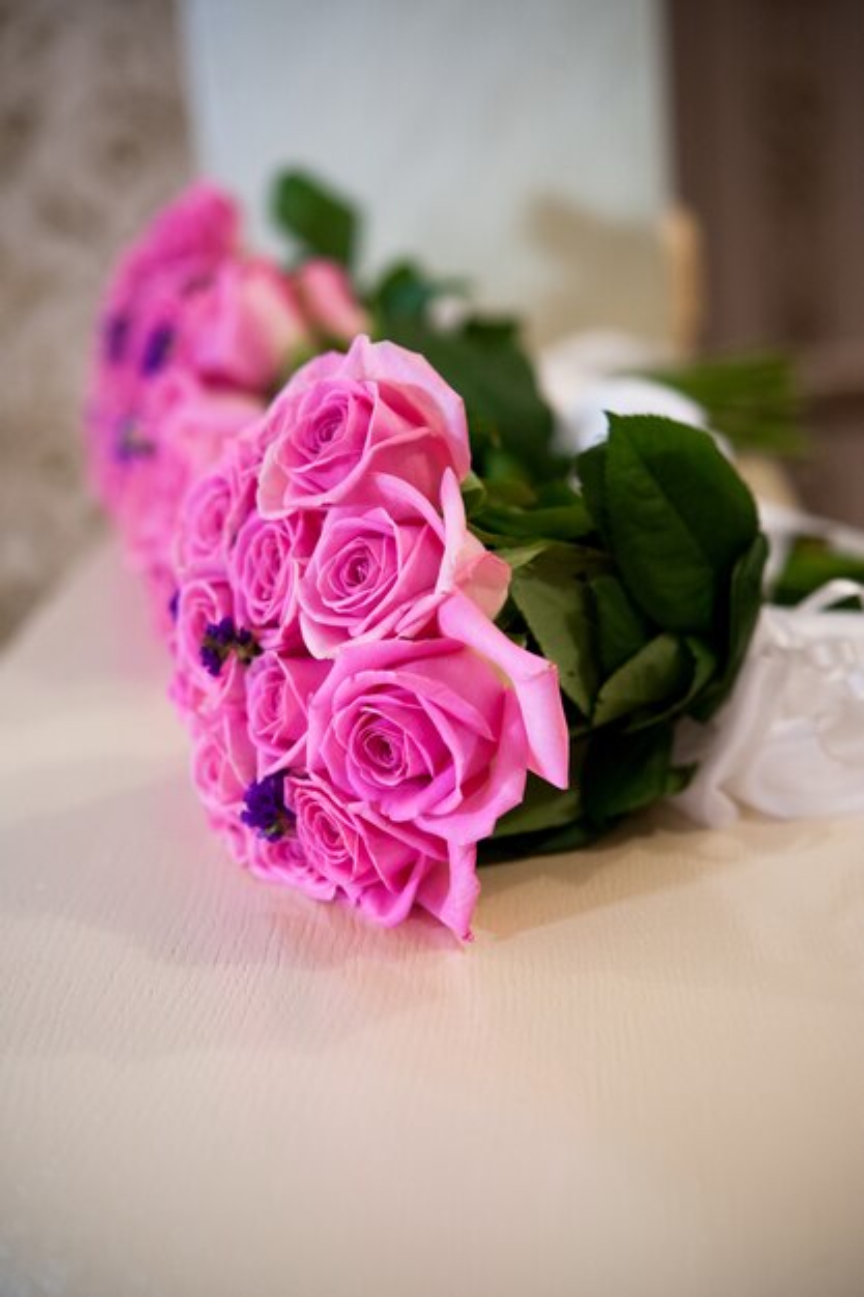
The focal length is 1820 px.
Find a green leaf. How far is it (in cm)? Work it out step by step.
Location: (674, 519)
Edges: (651, 415), (699, 630)
Size in pixels = √((699 - 651)² + (630 - 415)²) = 220 px
Actual size ≈ 6.9 cm
Distance from the camera = focal length · actual size / size in pixels = 1820 · 6.9 / 220 = 57.1 cm
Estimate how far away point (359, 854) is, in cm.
51.8
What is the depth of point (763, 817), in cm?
60.4
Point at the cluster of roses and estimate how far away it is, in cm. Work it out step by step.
Location: (355, 647)
Edges: (318, 357), (392, 920)
Size in pixels = √((392 - 318)² + (920 - 357)²) = 568 px
Actual size ≈ 16.2 cm
Distance from the camera = focal length · actual size / size in pixels = 1820 · 16.2 / 568 = 51.9 cm
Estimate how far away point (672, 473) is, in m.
0.567
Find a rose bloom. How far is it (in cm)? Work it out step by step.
Location: (440, 728)
Edges: (309, 732), (564, 724)
Size in pixels = √((564 - 309)² + (732 - 724)²) = 255 px
Actual size ≈ 7.1 cm
Distance from the camera = focal length · actual size / size in pixels = 1820 · 7.1 / 255 = 50.7 cm
